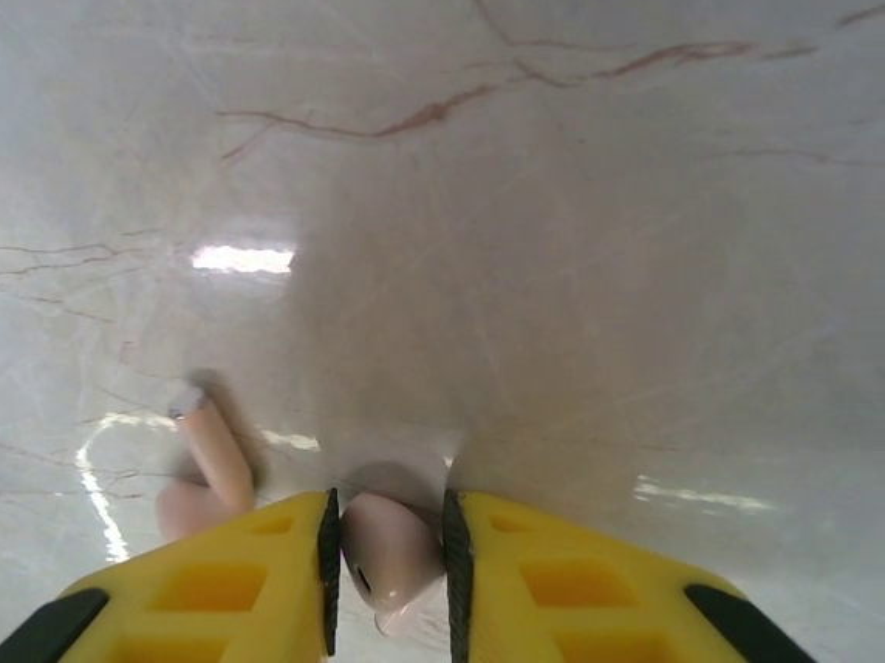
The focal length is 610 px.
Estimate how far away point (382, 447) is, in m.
0.088
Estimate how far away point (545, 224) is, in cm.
6.6
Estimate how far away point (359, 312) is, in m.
0.077
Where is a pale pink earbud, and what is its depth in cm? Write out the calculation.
Pixel: (392, 550)
Endpoints: (353, 578), (433, 533)
Size in the image = sqrt((433 - 353)^2 + (578 - 533)^2) = 92 px
Physical size ≈ 1.4 cm
Depth = focal length * physical size / size in the image = 610 * 1.4 / 92 = 9.3 cm
